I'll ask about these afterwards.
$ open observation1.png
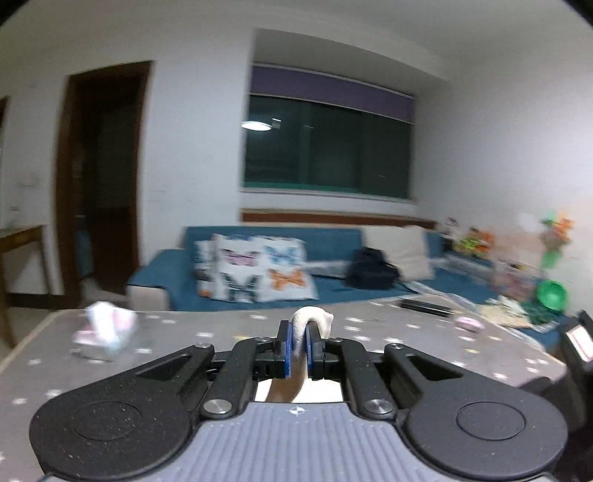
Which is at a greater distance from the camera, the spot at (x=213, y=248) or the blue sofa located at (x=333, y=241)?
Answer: The blue sofa located at (x=333, y=241)
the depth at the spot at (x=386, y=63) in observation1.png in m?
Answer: 2.17 meters
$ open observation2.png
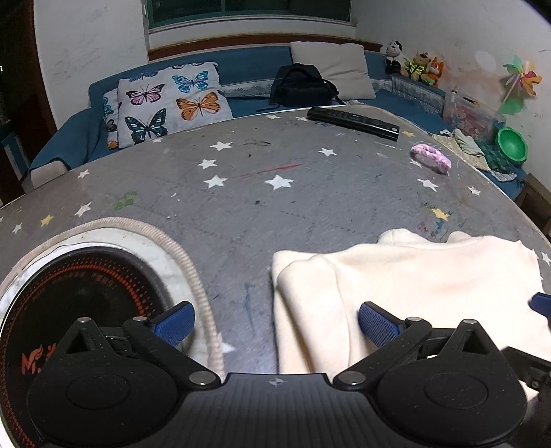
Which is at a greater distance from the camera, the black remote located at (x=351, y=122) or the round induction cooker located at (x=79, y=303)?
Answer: The black remote
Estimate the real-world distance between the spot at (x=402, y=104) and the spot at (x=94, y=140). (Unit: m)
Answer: 2.05 meters
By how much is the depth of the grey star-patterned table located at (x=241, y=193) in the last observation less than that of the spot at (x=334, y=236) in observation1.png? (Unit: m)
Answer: 1.83 meters
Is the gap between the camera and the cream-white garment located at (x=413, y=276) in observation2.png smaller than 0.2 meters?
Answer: Yes
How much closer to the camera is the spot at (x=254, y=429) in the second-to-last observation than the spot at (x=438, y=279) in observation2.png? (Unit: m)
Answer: 0.11 meters
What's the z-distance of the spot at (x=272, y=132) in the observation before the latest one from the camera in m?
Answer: 2.60 meters
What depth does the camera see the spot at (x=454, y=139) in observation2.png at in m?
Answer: 1.12 meters
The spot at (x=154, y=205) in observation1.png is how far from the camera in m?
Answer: 1.85 meters
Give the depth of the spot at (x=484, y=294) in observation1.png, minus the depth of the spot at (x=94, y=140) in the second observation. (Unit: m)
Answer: 0.59 meters
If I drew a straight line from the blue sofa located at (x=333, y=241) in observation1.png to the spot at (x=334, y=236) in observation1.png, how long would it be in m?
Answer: 0.04 meters
